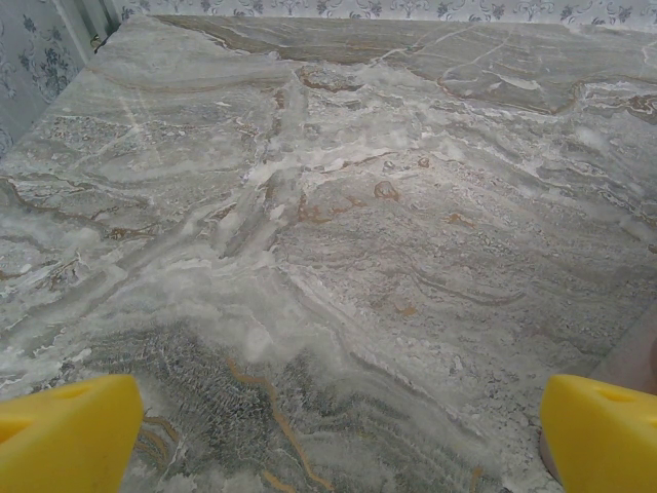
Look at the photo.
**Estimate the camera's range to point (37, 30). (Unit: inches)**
~13.9 in

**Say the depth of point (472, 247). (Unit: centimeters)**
~20.1 cm

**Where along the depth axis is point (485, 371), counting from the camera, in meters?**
~0.161 m

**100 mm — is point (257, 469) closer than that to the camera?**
nope

